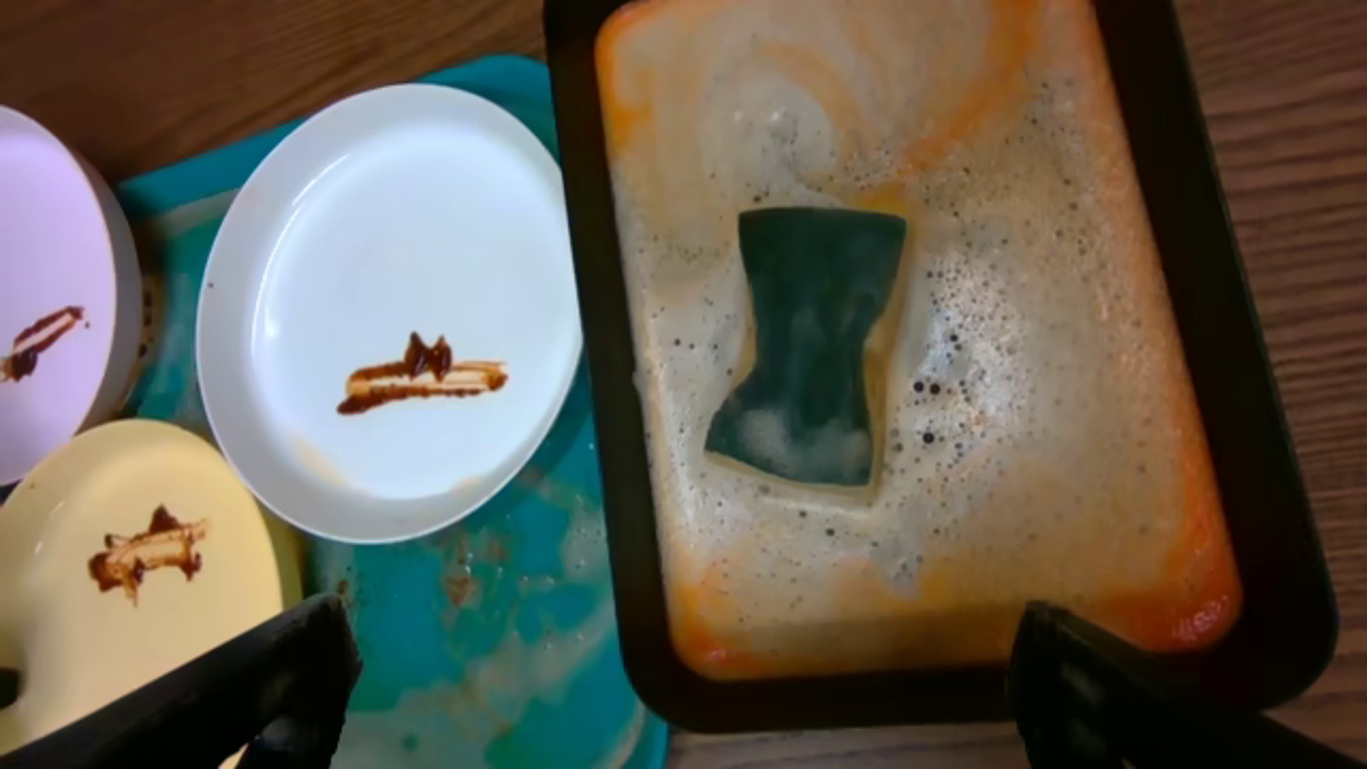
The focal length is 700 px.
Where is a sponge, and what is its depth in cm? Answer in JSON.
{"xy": [806, 344], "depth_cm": 21.9}
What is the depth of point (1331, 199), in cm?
21.1
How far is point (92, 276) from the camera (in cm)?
34.3
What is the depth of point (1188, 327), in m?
0.203
